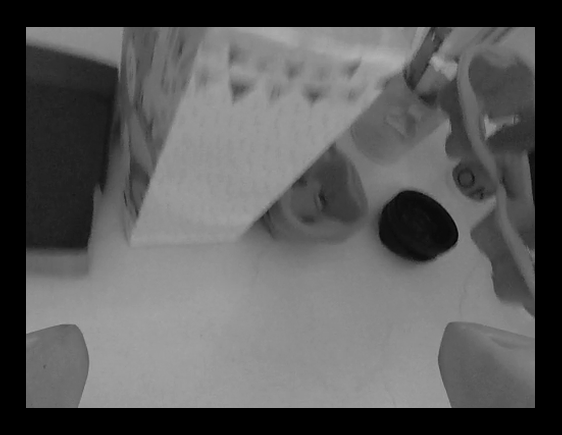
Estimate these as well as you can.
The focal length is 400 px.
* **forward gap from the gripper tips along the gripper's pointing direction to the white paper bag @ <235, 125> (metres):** 0.17
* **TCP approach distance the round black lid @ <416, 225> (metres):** 0.36
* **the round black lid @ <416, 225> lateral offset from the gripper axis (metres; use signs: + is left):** -0.19
